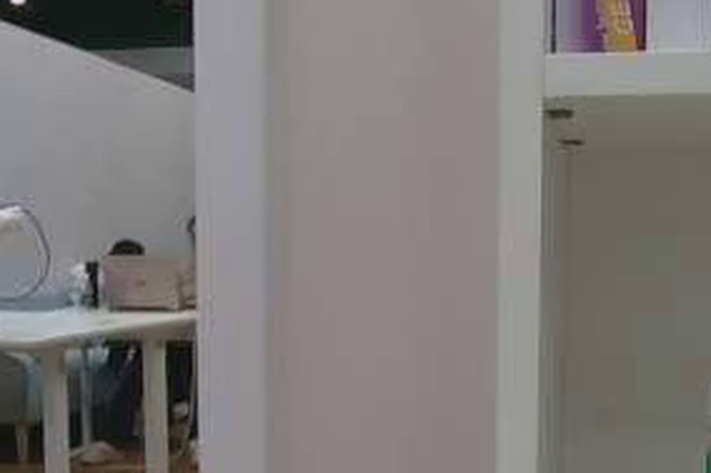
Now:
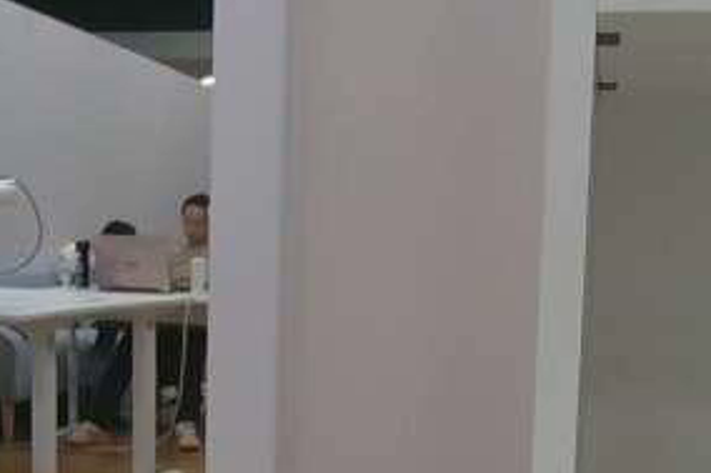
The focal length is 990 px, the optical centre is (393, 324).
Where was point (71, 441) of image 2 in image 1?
[84, 461]
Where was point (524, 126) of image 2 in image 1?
[497, 177]
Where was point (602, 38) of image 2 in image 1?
[553, 114]
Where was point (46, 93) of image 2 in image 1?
[51, 115]
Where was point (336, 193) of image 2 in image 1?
[318, 246]
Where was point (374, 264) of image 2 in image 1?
[356, 313]
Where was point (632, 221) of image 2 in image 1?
[604, 268]
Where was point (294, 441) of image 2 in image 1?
out of view
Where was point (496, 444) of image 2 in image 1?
out of view
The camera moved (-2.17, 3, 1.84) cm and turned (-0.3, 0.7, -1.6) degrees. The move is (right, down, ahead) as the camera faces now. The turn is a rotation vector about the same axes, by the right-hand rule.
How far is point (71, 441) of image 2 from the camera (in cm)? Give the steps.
Match in image 1: (84, 461)
Lens distortion: small
Without the rotation = (84, 461) rotated by (0.3, -0.7, 1.6) degrees = (67, 447)
Parallax in y = 447 - 441 = 6 px, too small to triangulate
Depth ≈ 428.3 cm
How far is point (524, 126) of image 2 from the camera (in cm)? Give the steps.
Match in image 1: (497, 177)
Lens distortion: small
Without the rotation = (497, 177) rotated by (0.3, -0.7, 1.6) degrees = (489, 175)
Parallax in y = 175 - 126 = 49 px
Pixels from centre = 175 - 324 = -149 px
Depth = (focal length * move down - pixels from centre * move ahead) / parallax = (990 * 3 - (-149) * 1.84) / 49 = (2970 - (-274.16)) / 49 = 3244.16 / 49 = 66.2 cm
